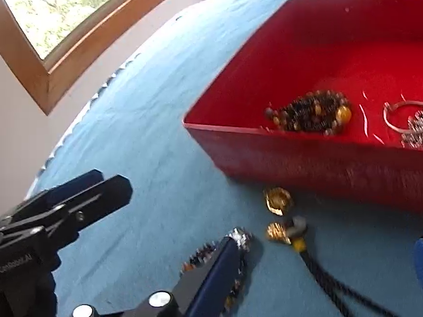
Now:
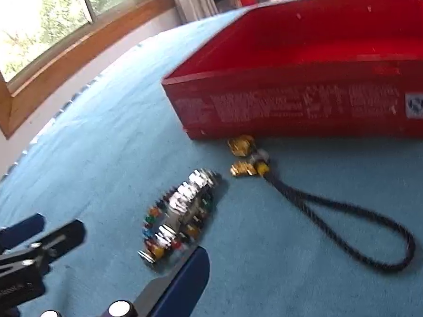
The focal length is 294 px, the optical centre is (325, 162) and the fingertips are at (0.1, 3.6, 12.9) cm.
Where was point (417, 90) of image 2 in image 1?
out of view
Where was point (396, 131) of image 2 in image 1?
out of view
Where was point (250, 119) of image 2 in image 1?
[286, 175]
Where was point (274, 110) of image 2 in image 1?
[313, 174]
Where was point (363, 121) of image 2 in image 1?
[415, 200]
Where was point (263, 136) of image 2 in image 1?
[301, 192]
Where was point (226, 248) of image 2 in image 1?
out of view
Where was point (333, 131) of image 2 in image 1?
[379, 200]
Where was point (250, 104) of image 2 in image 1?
[285, 164]
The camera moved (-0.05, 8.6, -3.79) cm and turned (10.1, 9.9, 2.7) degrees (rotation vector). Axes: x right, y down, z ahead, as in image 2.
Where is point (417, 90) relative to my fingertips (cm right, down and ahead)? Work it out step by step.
In image 1: out of view, so can't triangulate
Depth by eye ≈ 19.2 cm
Right of the camera ≈ 6.3 cm
Down from the camera ≈ -5.0 cm
Offset = (right, down, depth) − fingertips = (6.3, -5.0, 19.2) − (0.1, 3.6, 12.9) = (6.2, -8.6, 6.3) cm
Is that point where the fingertips would close? no
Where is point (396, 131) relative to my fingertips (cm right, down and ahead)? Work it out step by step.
In image 1: out of view, so can't triangulate
Depth by eye ≈ 22.0 cm
Right of the camera = (x − centre x) × depth / focal length = (396 − 325) × 22.0 / 294 = 5.3 cm
Down from the camera = (y − centre y) × depth / focal length = (131 − 162) × 22.0 / 294 = -2.3 cm
Offset = (right, down, depth) − fingertips = (5.3, -2.3, 22.0) − (0.1, 3.6, 12.9) = (5.2, -5.9, 9.1) cm
Is that point where the fingertips would close? no
